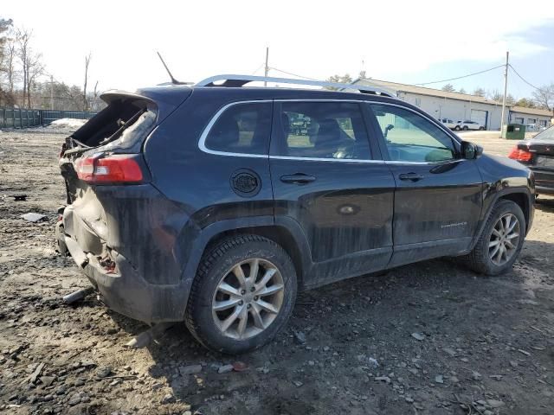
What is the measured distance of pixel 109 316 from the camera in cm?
378

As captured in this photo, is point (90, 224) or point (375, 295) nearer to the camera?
point (90, 224)

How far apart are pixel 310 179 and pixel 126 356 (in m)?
1.79

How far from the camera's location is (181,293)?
2949mm

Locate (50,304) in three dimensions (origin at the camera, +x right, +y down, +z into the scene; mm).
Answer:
(-1900, 817, 3918)

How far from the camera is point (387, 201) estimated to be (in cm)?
387

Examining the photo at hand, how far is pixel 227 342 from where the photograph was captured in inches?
125

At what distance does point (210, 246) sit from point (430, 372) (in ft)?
5.66

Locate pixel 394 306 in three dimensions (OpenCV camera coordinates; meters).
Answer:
(1.06, 0.89, 4.21)

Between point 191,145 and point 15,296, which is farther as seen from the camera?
point 15,296

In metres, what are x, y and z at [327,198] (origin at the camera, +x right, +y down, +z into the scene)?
(0.38, -0.07, 3.48)

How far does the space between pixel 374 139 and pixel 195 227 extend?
5.93ft

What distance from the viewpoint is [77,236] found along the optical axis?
340cm

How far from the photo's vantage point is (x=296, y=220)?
3348mm

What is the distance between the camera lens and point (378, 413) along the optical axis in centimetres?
275

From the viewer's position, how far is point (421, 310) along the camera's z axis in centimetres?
414

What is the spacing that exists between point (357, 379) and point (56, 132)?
35.3 m

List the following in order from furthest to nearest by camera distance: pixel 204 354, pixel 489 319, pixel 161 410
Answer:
1. pixel 489 319
2. pixel 204 354
3. pixel 161 410

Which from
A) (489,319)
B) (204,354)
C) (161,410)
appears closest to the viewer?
(161,410)

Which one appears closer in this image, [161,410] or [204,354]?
[161,410]

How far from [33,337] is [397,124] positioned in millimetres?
3489

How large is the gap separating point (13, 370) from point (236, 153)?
2.01 metres

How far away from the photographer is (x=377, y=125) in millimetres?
4004
